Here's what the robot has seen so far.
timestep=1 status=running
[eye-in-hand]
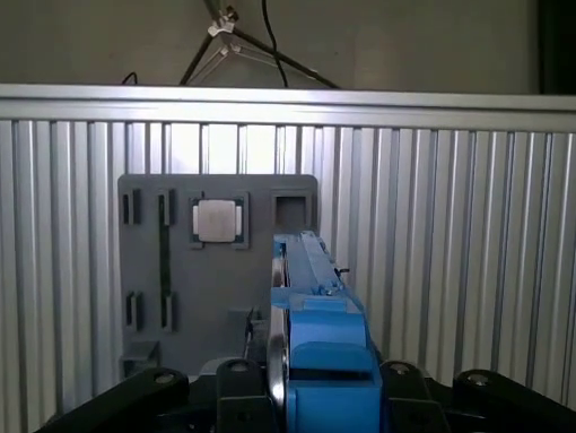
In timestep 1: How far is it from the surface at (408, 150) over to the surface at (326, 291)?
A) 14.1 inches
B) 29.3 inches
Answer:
A
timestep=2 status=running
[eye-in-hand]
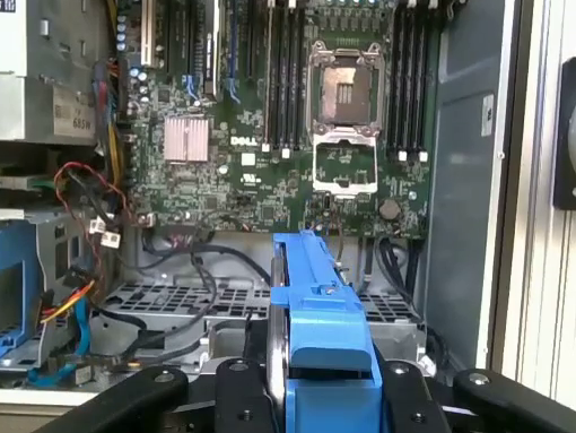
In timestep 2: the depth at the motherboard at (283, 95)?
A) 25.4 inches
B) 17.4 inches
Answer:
B
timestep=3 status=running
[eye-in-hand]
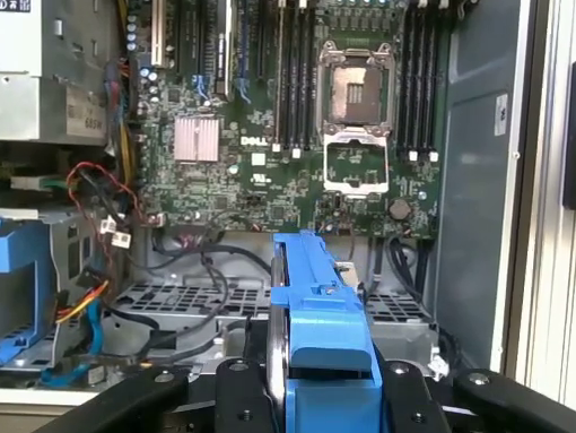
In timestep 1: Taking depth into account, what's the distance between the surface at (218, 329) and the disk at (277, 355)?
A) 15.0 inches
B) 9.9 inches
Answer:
A
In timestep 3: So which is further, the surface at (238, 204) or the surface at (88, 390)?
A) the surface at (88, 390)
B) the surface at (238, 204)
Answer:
B
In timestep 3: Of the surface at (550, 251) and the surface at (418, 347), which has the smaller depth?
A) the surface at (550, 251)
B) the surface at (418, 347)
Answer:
B
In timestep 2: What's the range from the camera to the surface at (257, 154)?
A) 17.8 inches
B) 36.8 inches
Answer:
A
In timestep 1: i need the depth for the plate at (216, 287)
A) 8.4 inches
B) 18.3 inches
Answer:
B
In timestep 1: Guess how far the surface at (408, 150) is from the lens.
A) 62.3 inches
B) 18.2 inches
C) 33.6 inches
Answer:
B
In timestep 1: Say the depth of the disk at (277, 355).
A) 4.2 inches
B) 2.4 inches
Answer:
A
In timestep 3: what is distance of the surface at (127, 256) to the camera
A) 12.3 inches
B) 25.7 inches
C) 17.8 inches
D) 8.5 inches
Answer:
C
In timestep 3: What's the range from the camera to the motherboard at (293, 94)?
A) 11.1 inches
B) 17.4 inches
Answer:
B
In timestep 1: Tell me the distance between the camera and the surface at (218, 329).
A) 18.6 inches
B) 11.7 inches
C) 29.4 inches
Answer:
A
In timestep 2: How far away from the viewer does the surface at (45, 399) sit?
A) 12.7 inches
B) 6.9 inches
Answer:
A
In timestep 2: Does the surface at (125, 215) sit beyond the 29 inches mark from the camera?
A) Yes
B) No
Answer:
B
